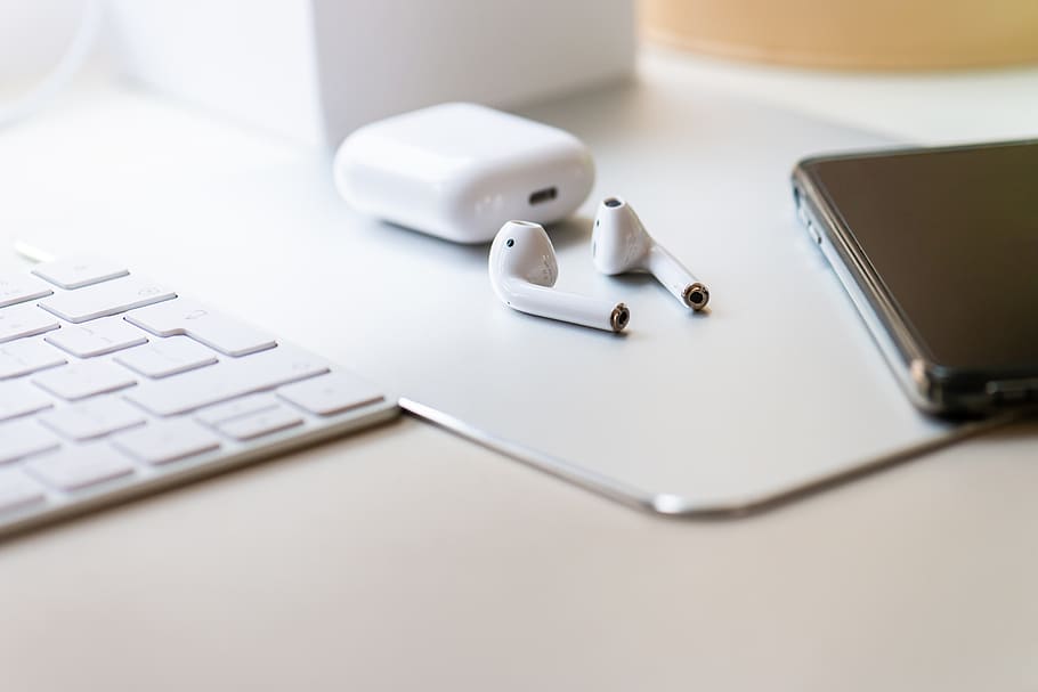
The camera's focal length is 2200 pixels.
Q1. How much is the width of the earbud stem at (567, 307)?
A1. 5 millimetres

Q2. Give the true size of the white charging case along its longest axis.
(A) 36 millimetres
(B) 55 millimetres
A2. B

Q3. The white charging case and the keyboard key at (226, 381): which of them is farther from the lens?
(A) the white charging case
(B) the keyboard key
A3. A

Q4. Estimate the physical length of the keyboard key at (226, 381) from the picture.
(A) 58 millimetres
(B) 168 millimetres
(C) 34 millimetres
(D) 99 millimetres
A4. C

